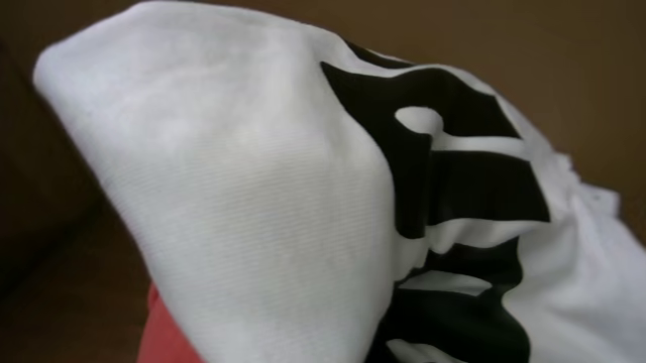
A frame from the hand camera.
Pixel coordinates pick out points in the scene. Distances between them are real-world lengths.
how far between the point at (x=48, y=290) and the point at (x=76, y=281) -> approx. 2.2 cm
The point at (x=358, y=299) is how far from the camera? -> approx. 6.6 cm
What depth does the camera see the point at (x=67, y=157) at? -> approx. 31.9 cm
